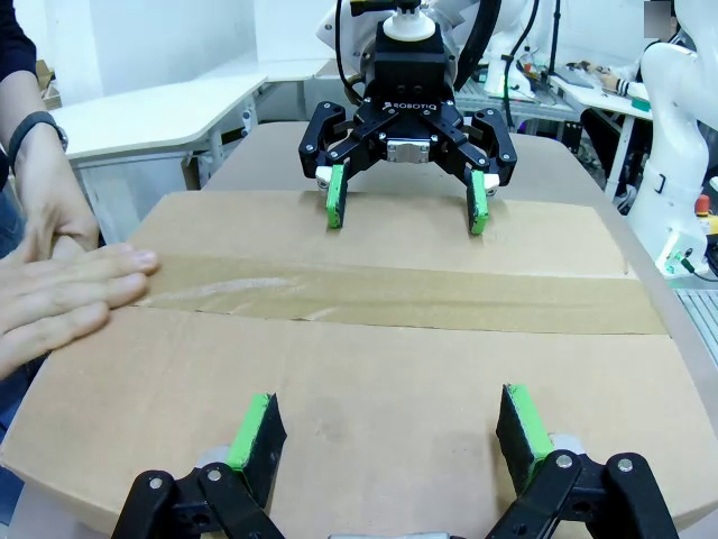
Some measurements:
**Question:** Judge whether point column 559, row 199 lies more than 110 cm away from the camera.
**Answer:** No

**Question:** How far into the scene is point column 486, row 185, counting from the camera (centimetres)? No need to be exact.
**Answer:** 26 cm.

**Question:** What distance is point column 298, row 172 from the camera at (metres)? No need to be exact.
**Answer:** It's about 0.56 m away.

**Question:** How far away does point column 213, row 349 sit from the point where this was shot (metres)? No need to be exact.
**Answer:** Estimated at 0.17 m.

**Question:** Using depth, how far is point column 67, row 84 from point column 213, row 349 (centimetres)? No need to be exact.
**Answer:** Roughly 184 cm.

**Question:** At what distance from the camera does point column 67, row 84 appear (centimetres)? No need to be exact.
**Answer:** Looks like 130 cm.

